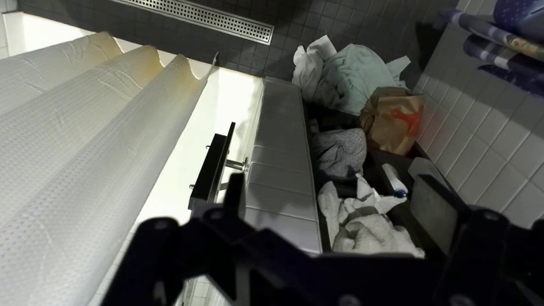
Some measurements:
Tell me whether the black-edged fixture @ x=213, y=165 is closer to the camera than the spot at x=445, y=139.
yes
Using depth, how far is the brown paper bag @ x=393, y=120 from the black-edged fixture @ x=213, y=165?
I get 60.2 cm.
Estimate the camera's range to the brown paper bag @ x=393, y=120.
That's 99.8 cm.
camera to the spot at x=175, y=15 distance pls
Its depth is about 112.0 cm.
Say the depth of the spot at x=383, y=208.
Its depth is about 69.8 cm.
